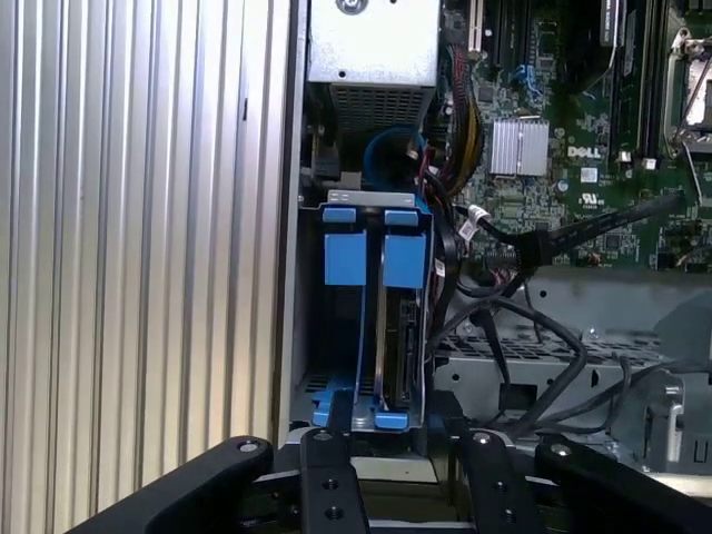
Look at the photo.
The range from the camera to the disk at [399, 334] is 22.9 cm.
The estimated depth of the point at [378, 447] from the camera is 22.3 cm.
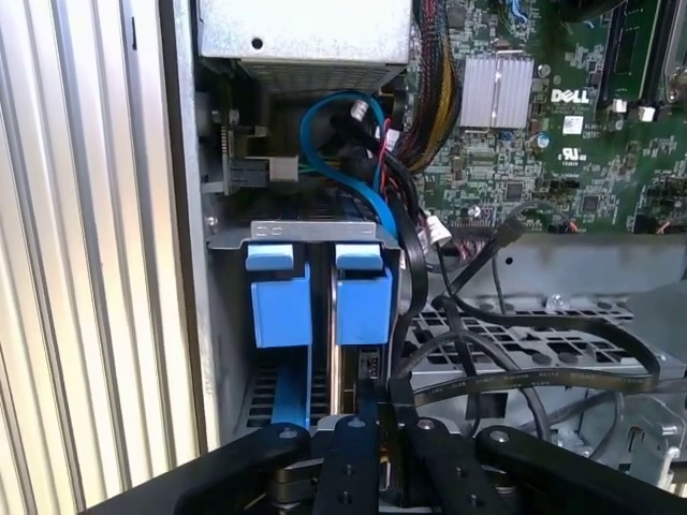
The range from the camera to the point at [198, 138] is 12.8 cm.
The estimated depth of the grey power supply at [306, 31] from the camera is 12.3 cm.
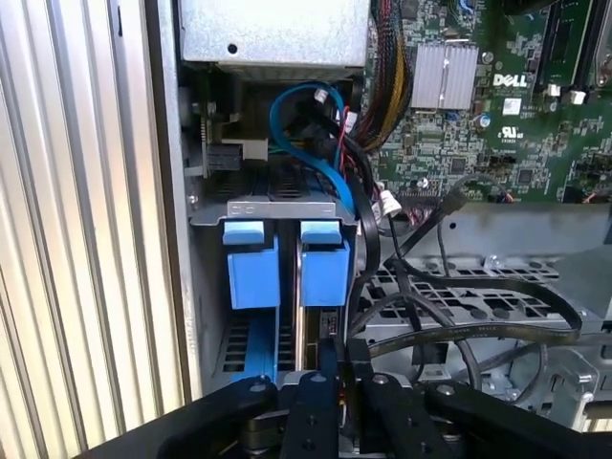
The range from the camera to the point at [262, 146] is 19.6 cm.
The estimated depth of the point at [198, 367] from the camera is 16.1 cm.
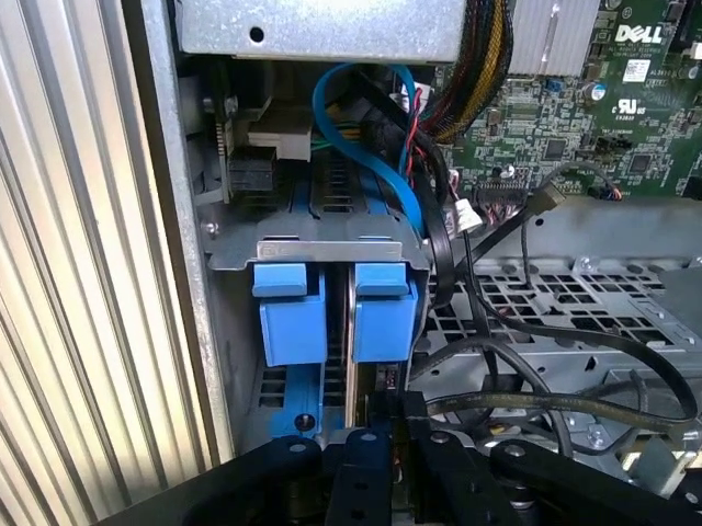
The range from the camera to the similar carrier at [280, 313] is 14.1 cm.
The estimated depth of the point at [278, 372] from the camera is 24.5 cm.
